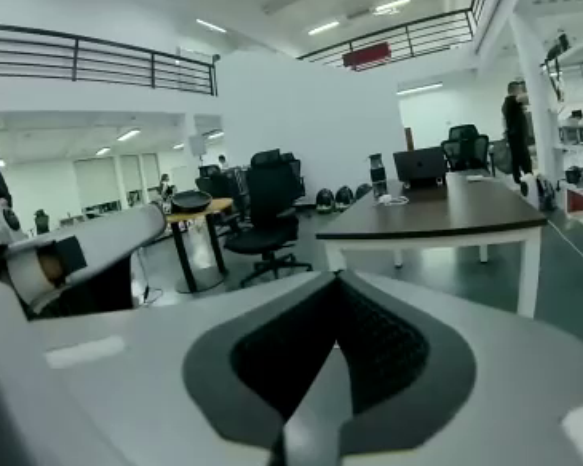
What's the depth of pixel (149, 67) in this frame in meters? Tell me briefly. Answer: Roughly 3.72m from the viewpoint.
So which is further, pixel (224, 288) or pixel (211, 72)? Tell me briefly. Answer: Pixel (211, 72), it's more distant.
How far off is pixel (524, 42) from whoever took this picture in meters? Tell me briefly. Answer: Depth: 1.22m.
